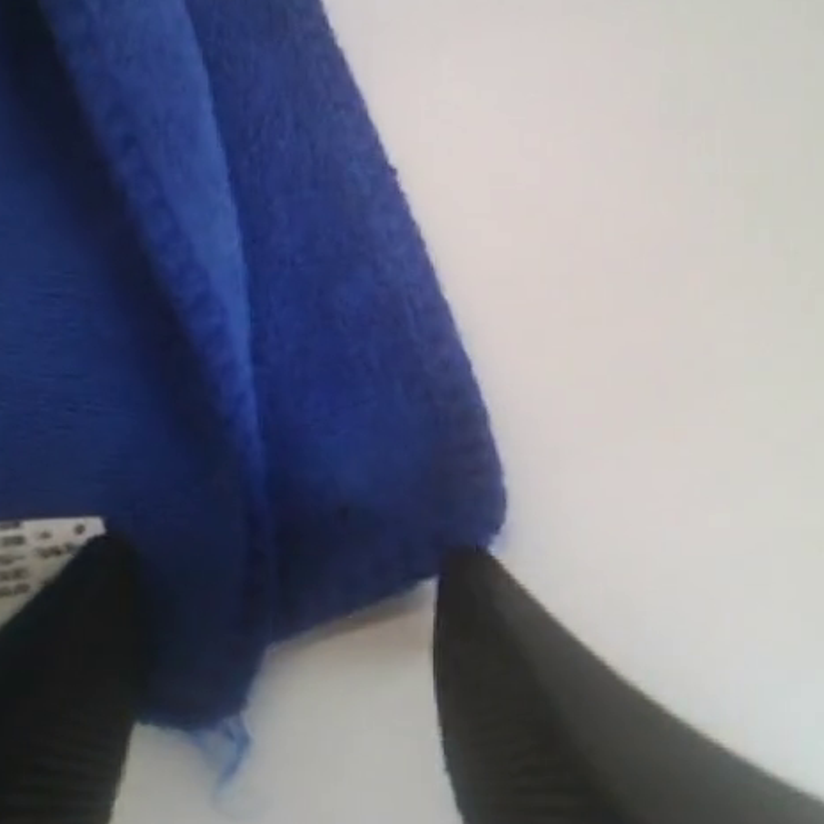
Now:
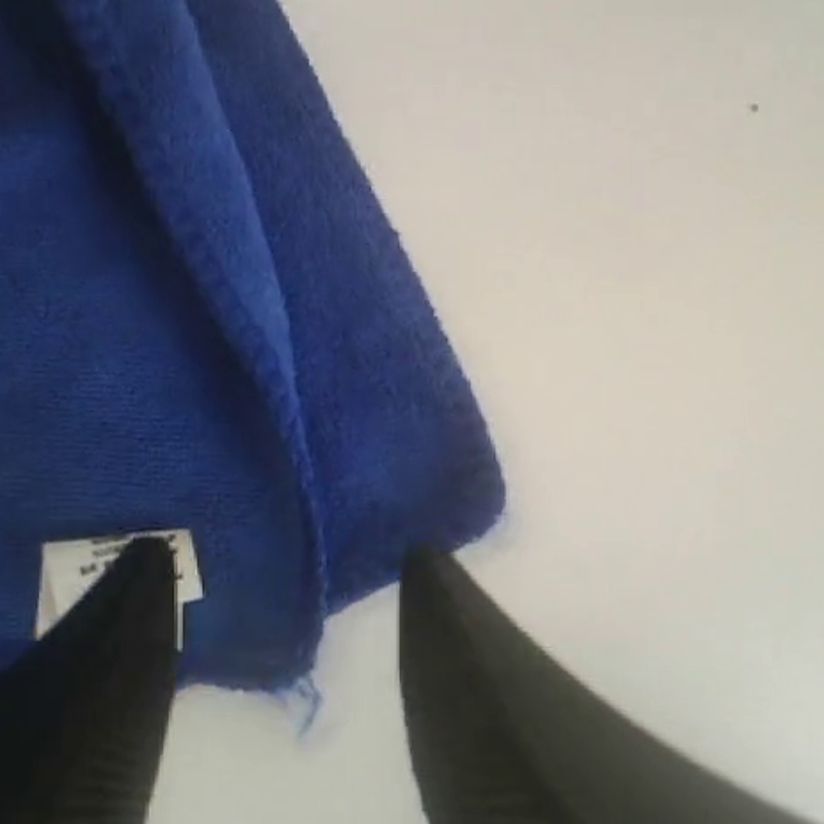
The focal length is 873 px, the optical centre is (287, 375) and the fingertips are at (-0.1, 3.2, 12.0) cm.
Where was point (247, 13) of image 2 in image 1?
out of view
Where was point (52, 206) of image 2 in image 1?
out of view
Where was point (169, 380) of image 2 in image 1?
[84, 329]
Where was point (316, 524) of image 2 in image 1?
[265, 527]
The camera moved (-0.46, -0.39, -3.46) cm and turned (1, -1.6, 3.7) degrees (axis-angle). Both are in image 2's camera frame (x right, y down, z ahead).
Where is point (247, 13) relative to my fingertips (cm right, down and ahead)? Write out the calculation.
Match in image 1: out of view, so can't triangulate
Depth by eye ≈ 18.4 cm
Right of the camera = (x - centre x) * depth / focal length = (247 - 287) * 18.4 / 873 = -0.8 cm
Down from the camera = (y - centre y) * depth / focal length = (13 - 375) * 18.4 / 873 = -7.6 cm
Offset = (right, down, depth) - fingertips = (-0.8, -7.6, 18.4) - (-0.1, 3.2, 12.0) = (-0.7, -10.8, 6.4) cm
Would closing now pinch that exact spot? no
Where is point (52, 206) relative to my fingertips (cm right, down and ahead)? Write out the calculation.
Match in image 1: out of view, so can't triangulate
Depth by eye ≈ 17.5 cm
Right of the camera = (x - centre x) * depth / focal length = (52 - 287) * 17.5 / 873 = -4.7 cm
Down from the camera = (y - centre y) * depth / focal length = (206 - 375) * 17.5 / 873 = -3.4 cm
Offset = (right, down, depth) - fingertips = (-4.7, -3.4, 17.5) - (-0.1, 3.2, 12.0) = (-4.6, -6.6, 5.5) cm
Would closing now pinch that exact spot? no
